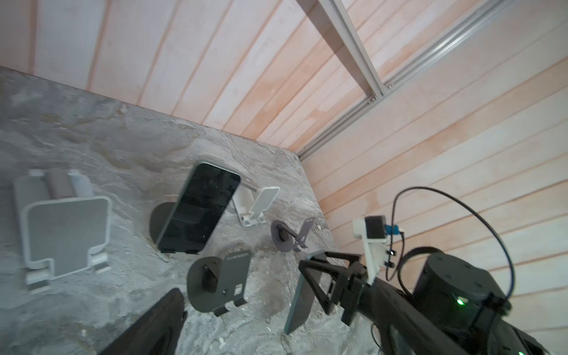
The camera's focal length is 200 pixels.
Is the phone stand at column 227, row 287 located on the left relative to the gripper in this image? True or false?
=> True
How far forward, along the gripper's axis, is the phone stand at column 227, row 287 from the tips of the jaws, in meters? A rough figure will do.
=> Roughly 0.14 m
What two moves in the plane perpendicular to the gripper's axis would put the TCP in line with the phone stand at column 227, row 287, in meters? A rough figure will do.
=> 0.07 m to the left, 0.18 m down
